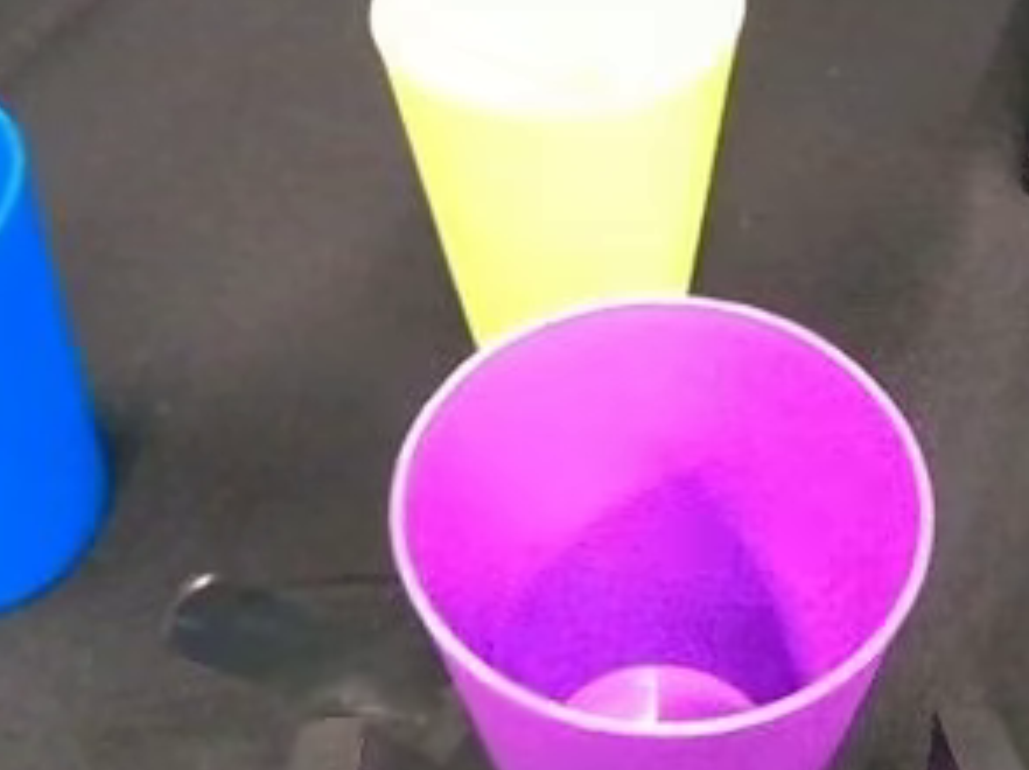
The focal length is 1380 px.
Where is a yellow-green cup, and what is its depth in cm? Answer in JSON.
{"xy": [554, 36], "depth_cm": 26.9}
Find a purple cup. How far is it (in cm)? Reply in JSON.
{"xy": [663, 502], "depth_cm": 20.7}
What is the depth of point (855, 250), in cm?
30.9
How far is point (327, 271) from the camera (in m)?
0.311
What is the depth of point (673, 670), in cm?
23.3
